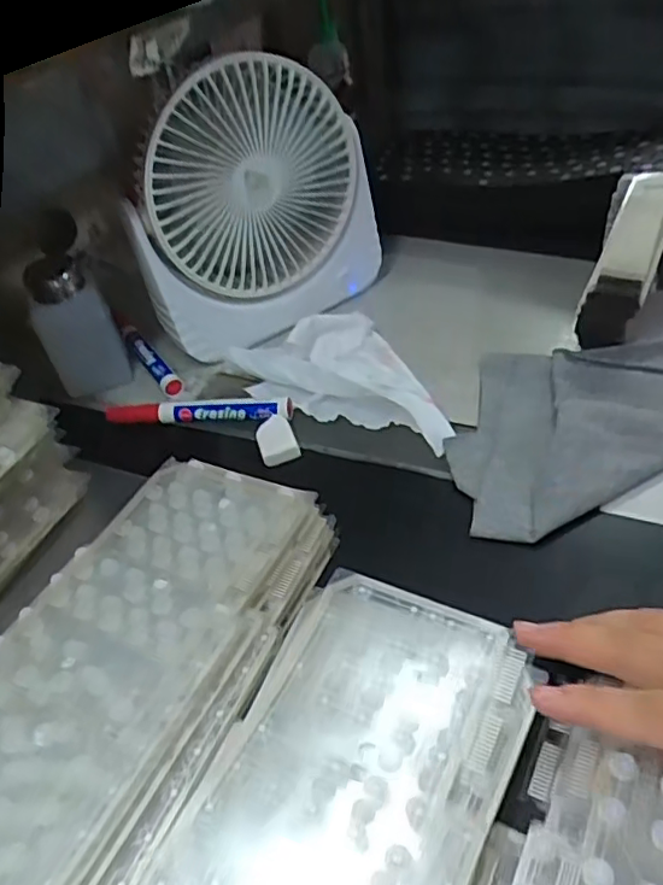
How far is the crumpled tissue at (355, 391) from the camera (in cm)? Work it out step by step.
Opposite edges: (228, 360), (453, 429)
Physical size across the line of sight ≈ 17.0 cm
Size in the image = √((453 − 228)² + (429 − 360)²) = 235 px
Focal length ≈ 690 px
Depth = focal length × physical size ÷ size in the image = 690 × 17.0 ÷ 235 = 49.9 cm
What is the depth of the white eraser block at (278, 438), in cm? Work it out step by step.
Opposite edges: (270, 416), (290, 462)
Physical size across the line of sight ≈ 3.4 cm
Size in the image = √((290 − 270)² + (462 − 416)²) = 50 px
Depth = focal length × physical size ÷ size in the image = 690 × 3.4 ÷ 50 = 46.9 cm
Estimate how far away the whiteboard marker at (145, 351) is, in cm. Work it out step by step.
Opposite edges: (112, 312), (182, 391)
Physical size across the line of sight ≈ 8.8 cm
Size in the image = √((182 − 112)² + (391 − 312)²) = 106 px
Depth = focal length × physical size ÷ size in the image = 690 × 8.8 ÷ 106 = 57.3 cm
